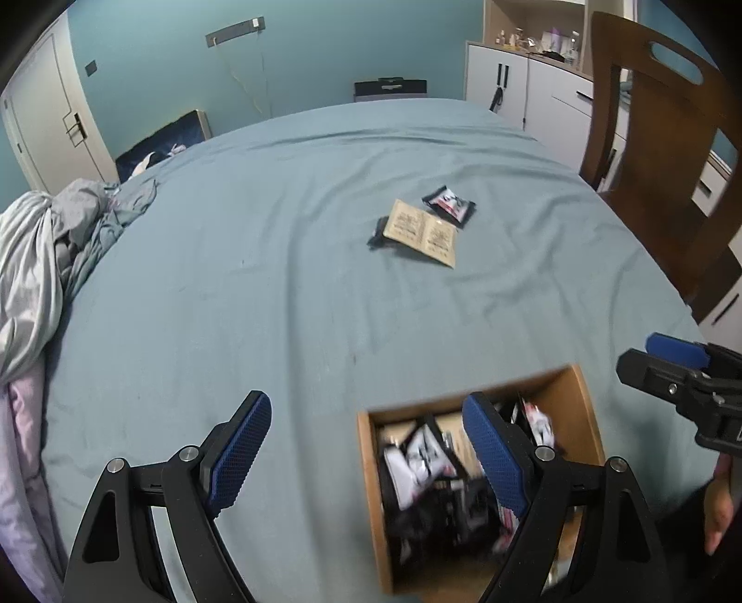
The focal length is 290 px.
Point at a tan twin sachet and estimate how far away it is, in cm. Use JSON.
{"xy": [421, 232], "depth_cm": 33.5}
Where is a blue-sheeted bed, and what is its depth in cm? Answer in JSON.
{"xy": [278, 278], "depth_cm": 33.3}
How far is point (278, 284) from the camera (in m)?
0.328
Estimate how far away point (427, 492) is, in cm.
15.8
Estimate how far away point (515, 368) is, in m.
0.257
